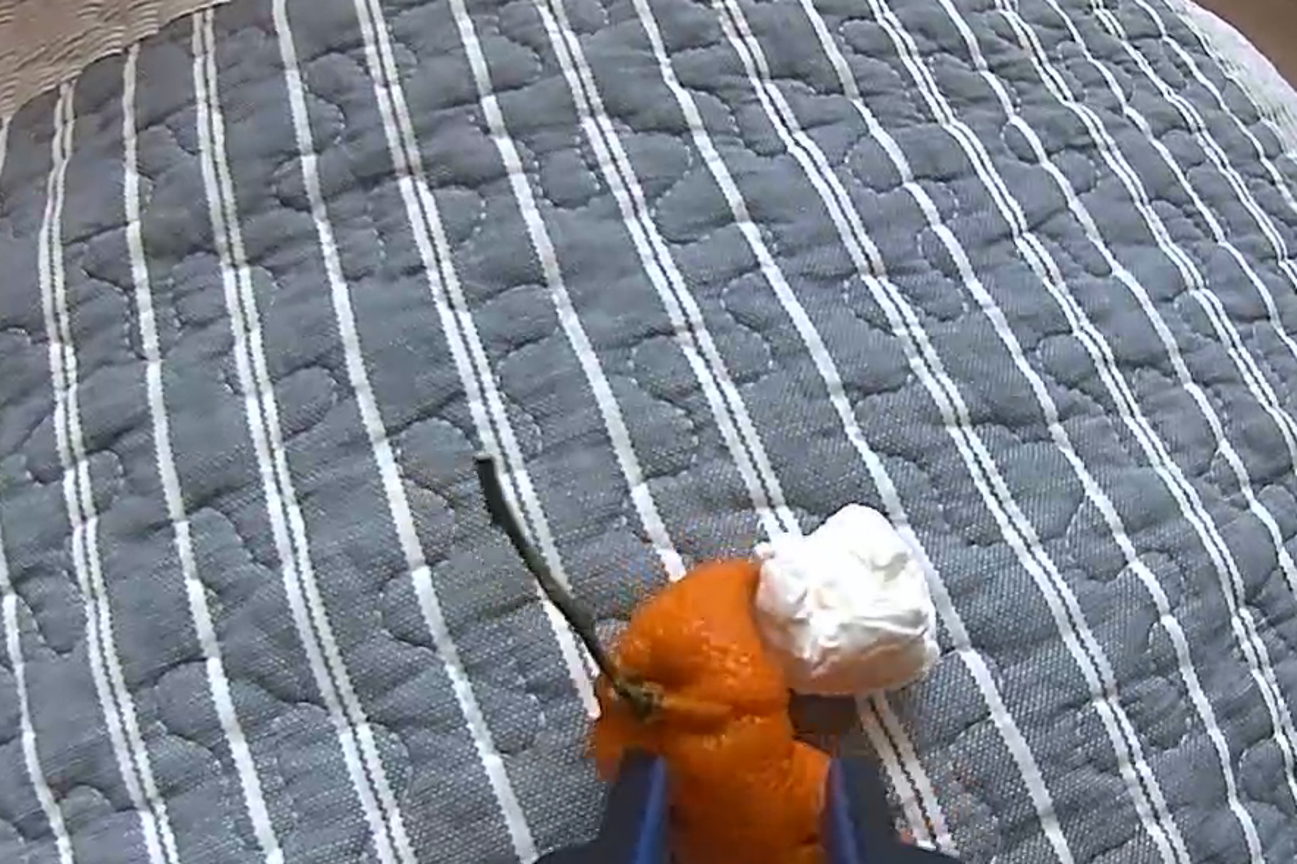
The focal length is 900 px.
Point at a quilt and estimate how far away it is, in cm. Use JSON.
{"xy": [932, 220], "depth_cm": 19.3}
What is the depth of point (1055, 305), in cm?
19.1
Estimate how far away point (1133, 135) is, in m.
0.214
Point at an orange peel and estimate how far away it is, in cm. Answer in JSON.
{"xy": [734, 763], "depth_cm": 12.8}
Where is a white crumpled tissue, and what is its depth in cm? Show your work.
Location: (851, 624)
Endpoints: (814, 529), (886, 691)
Size in pixels = √((886 − 814)² + (691 − 529)²) = 177 px
Real size ≈ 2.9 cm
Depth = focal length × real size / size in pixels = 900 × 2.9 / 177 = 14.7 cm
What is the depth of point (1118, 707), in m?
0.163
